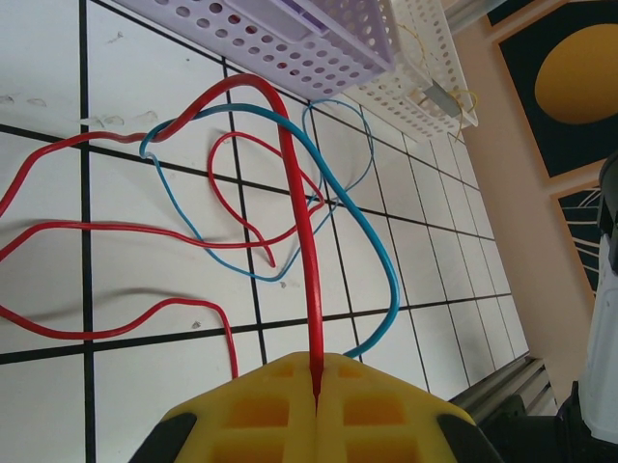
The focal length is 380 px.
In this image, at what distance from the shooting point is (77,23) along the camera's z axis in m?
0.212

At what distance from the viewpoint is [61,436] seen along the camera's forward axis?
15.1cm

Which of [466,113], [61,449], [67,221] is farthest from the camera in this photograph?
[466,113]

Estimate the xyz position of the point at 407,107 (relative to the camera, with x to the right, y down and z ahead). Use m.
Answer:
(0.120, -0.150, 0.454)

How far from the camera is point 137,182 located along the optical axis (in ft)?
0.686

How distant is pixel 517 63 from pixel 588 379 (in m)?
0.665

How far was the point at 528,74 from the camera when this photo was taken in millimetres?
747

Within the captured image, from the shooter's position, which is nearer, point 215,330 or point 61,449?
point 61,449

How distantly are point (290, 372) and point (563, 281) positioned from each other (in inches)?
30.16

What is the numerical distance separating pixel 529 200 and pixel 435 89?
0.439m

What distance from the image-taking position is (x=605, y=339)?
29.4 cm

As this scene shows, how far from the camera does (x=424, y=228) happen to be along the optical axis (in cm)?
48.0

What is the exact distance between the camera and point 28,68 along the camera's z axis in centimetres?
18.5

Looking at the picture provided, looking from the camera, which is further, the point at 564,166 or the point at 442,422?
the point at 564,166

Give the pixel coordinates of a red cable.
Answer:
[294, 193]

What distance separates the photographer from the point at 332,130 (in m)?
0.384

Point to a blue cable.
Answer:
(379, 249)

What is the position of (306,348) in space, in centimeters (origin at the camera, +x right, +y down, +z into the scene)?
(0.0, 8.0, 26.6)

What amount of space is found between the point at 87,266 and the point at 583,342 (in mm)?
780
